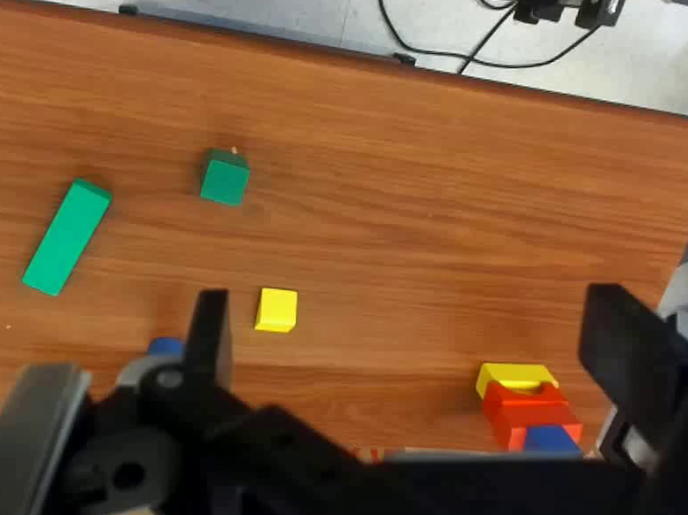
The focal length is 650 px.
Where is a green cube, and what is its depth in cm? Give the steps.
Position in the image: (226, 165)
Opposite edges: (220, 201), (230, 152)
Apparent size = sqrt((230 - 220)**2 + (201 - 152)**2) = 50 px
Real size ~ 3.6 cm
Distance = focal length * real size / apparent size = 650 * 3.6 / 50 = 46.8 cm
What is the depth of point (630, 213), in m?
0.549
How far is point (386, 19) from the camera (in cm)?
115.7
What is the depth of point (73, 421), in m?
0.102
